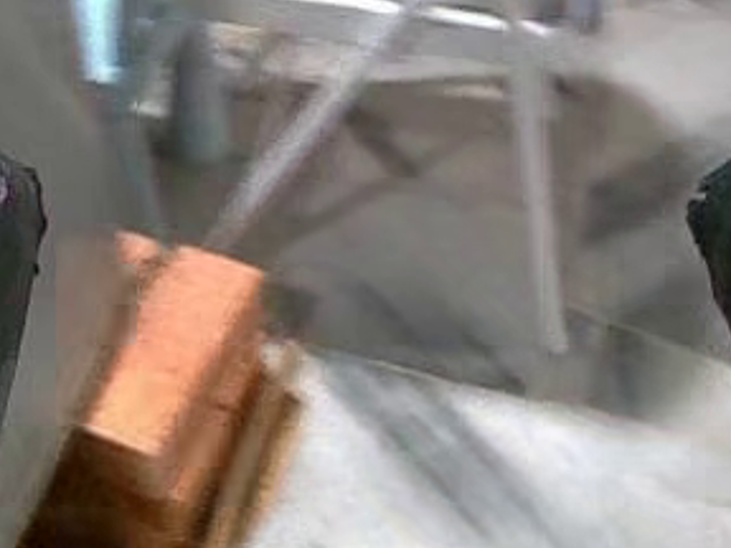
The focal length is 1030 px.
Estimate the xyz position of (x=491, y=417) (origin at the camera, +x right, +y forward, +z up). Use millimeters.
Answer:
(124, 1070, -140)

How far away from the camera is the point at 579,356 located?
44.44 inches

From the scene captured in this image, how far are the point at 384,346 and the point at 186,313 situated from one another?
0.295 meters

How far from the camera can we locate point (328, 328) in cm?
113.9

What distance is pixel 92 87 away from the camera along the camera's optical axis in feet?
2.404

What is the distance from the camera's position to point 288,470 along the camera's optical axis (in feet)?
3.348

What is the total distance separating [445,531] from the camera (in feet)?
3.228

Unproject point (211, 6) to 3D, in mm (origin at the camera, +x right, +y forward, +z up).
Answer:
(-135, 875, 235)

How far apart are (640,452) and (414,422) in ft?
0.722

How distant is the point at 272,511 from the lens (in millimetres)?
989

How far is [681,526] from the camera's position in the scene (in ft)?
3.284

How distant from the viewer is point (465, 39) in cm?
87.1

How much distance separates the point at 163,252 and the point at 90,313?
152 millimetres

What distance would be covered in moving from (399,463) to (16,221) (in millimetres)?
956

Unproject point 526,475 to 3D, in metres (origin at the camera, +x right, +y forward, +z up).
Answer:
(0.152, 1.028, -0.189)

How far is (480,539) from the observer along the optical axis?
0.982 meters
